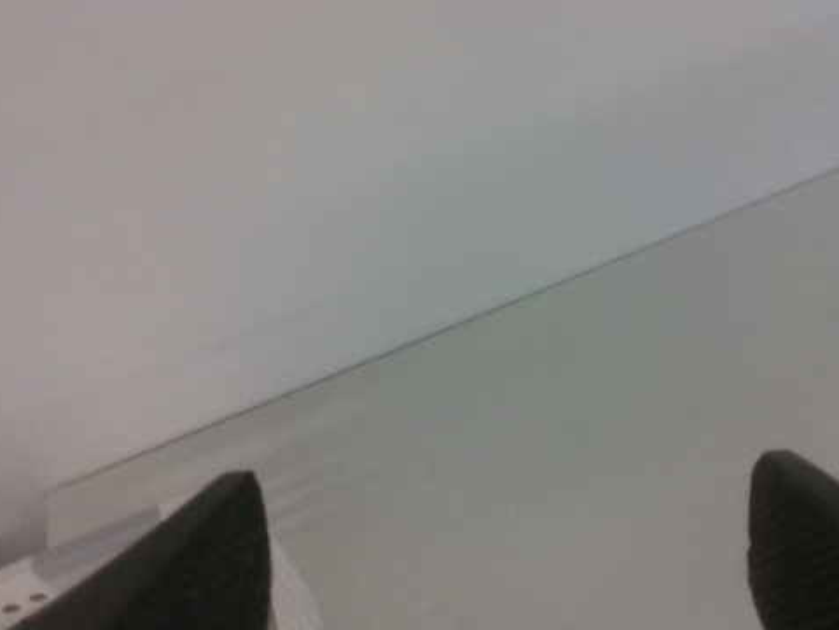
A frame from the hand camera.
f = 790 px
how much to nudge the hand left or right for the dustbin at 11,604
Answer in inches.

The horizontal offset in the image from the tool tip to the dustbin at 11,604 is 10.6 in left.

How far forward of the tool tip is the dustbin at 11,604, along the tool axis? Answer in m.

Only counting the approach direction, the dustbin at 11,604 is forward of the fingertip plane by 0.253 m.

